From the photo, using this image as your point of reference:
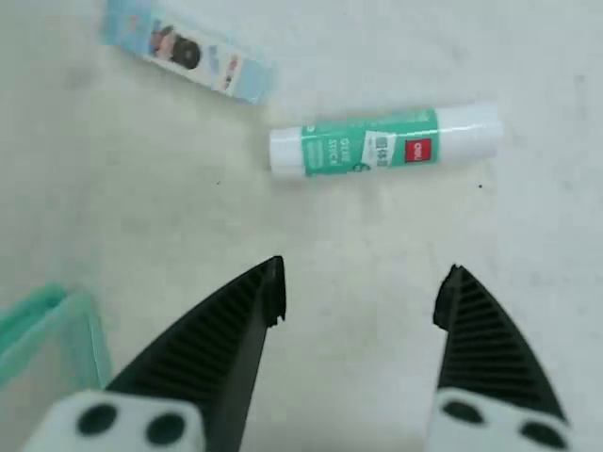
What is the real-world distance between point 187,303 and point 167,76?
0.102 metres

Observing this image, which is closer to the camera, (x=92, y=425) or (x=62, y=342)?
(x=92, y=425)

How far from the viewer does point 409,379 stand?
0.687 feet

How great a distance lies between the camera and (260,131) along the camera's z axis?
0.571ft

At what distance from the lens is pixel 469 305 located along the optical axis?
0.109m

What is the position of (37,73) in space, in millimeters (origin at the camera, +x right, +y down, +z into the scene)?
(-110, -62, 173)

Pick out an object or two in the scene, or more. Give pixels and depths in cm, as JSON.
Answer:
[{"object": "small light blue packet", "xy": [189, 52], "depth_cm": 16.3}]

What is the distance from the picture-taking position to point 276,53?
165 millimetres

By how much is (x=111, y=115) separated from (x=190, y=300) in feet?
0.293

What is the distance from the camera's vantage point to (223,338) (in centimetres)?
10.2

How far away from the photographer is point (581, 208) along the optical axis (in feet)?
0.577

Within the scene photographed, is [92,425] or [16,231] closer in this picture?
[92,425]

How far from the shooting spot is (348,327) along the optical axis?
7.94 inches

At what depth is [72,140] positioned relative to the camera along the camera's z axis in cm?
18.1

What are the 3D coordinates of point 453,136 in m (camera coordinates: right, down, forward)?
(0.055, -0.034, 0.162)

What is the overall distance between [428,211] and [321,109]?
6.2cm

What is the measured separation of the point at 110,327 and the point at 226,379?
0.483 ft
